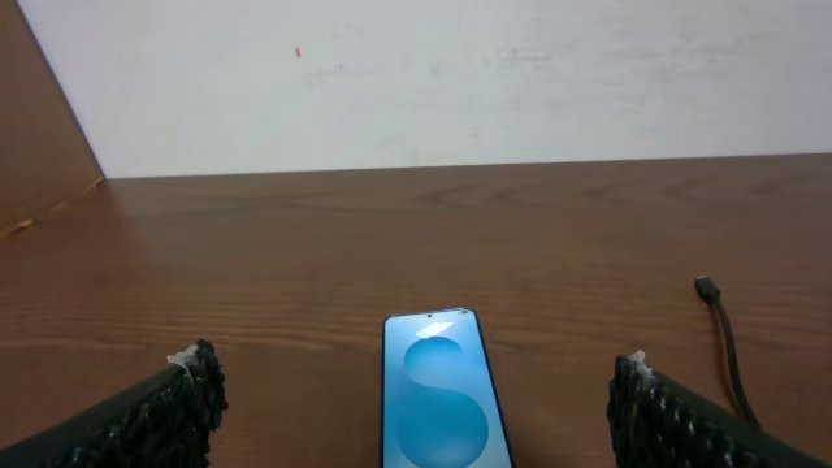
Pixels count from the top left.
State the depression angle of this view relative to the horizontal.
~32 deg
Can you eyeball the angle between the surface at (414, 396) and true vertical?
~88 deg
